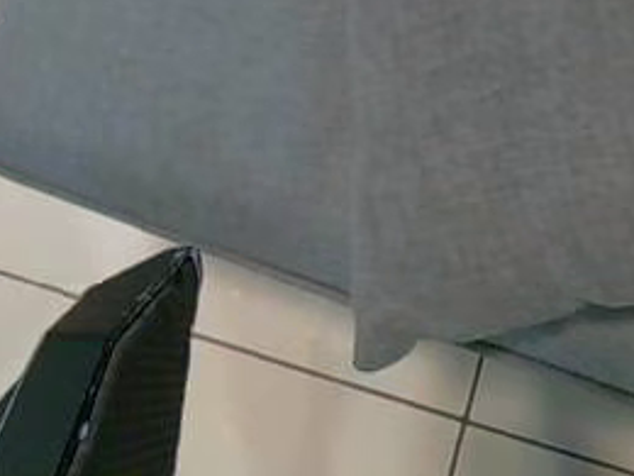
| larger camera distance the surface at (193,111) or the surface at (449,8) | the surface at (193,111) |
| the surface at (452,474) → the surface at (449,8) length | 55.5 centimeters |
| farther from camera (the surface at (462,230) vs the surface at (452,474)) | the surface at (452,474) |
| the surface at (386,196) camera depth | 26.1 centimeters |
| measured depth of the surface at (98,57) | 45.1 centimeters |
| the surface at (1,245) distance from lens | 95.1 centimeters |
